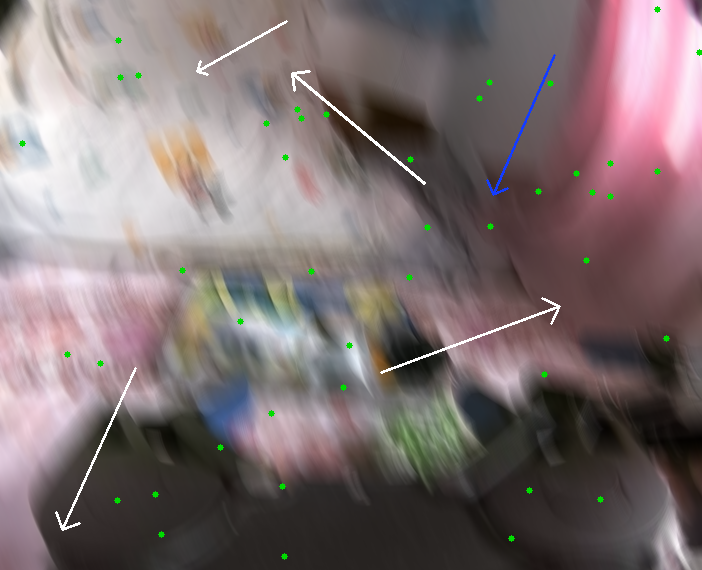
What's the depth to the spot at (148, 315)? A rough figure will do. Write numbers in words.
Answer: Forty-three centimetres
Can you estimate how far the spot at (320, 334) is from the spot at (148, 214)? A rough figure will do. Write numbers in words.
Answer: Thirty-seven centimetres
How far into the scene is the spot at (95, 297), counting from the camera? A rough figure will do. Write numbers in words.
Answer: Forty-one centimetres
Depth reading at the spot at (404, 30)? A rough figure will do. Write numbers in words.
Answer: One hundred fourteen centimetres
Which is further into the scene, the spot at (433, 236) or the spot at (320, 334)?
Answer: The spot at (433, 236)
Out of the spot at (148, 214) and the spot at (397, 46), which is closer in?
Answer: The spot at (148, 214)
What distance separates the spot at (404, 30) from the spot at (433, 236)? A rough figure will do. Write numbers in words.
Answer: One hundred eighteen centimetres
